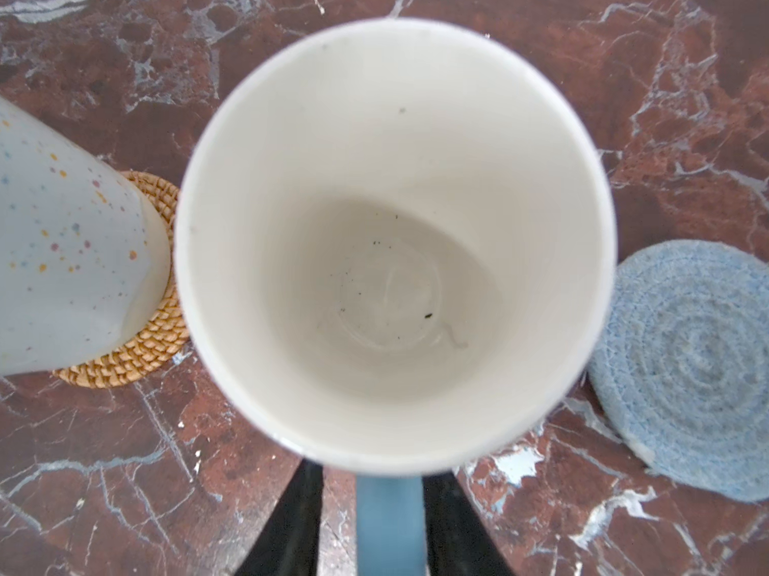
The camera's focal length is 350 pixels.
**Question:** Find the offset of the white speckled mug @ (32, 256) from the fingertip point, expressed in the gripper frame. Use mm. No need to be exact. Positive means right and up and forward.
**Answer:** -95, 47, 30

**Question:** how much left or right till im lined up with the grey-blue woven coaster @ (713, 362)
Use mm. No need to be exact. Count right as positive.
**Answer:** 160

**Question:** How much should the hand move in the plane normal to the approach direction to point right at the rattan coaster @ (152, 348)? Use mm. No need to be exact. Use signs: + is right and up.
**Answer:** -106, -22

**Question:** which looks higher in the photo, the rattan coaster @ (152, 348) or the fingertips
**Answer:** the rattan coaster @ (152, 348)

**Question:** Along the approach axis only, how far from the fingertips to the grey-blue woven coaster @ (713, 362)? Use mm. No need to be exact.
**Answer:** 60

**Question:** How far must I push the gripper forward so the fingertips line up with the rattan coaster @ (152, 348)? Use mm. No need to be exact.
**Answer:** 78

